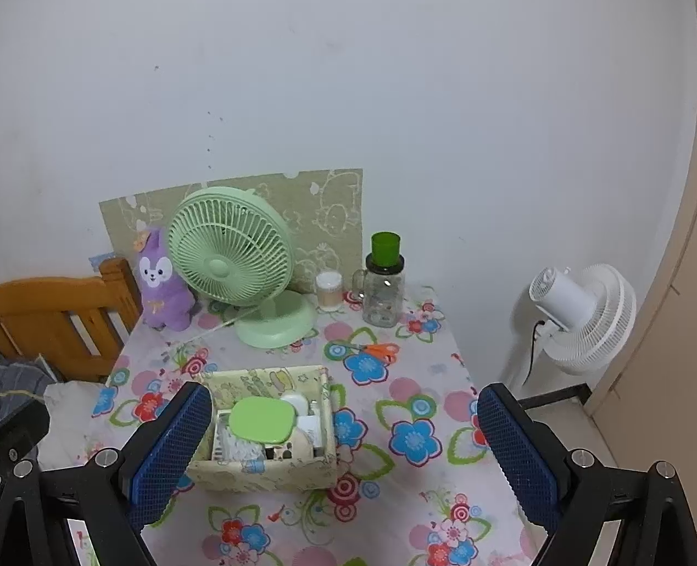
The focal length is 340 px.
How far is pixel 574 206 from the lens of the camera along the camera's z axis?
0.722 m

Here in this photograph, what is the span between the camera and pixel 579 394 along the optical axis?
49.39 inches

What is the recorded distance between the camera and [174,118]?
53.8 cm

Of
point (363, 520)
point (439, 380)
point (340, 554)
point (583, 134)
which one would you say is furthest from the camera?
point (583, 134)

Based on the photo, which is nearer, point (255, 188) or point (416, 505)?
point (416, 505)

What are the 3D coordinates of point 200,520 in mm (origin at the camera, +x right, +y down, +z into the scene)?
(-204, 326, 348)

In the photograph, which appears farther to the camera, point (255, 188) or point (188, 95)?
point (255, 188)

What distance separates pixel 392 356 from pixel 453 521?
324mm

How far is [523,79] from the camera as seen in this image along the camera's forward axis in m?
0.545

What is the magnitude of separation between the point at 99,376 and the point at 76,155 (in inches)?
27.75

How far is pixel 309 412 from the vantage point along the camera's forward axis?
19.14 inches

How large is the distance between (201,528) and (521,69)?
0.978 m

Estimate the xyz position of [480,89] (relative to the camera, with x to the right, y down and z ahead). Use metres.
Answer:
(0.265, -0.389, 0.562)

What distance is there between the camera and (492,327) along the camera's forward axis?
92.3 centimetres

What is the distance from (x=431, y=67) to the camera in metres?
0.535

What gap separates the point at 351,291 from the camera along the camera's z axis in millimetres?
785

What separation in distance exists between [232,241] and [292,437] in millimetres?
284

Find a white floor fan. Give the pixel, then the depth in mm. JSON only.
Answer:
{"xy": [583, 317], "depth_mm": 653}
